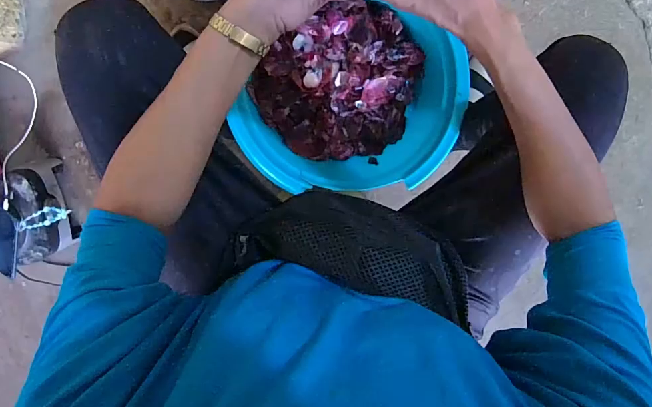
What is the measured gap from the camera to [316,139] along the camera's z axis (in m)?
0.730

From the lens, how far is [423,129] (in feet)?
2.314

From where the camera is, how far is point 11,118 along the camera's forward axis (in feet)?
2.482

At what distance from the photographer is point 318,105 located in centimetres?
68.8

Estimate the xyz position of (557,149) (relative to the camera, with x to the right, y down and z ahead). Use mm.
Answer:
(191, -36, 299)

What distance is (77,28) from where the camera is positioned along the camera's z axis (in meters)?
0.288

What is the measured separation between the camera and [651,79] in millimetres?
798

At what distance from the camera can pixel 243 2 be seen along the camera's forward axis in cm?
27.9

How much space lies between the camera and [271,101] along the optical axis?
26.65 inches

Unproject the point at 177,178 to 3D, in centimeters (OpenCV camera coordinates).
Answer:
(-11.8, -1.8, 31.5)

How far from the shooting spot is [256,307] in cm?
29.0
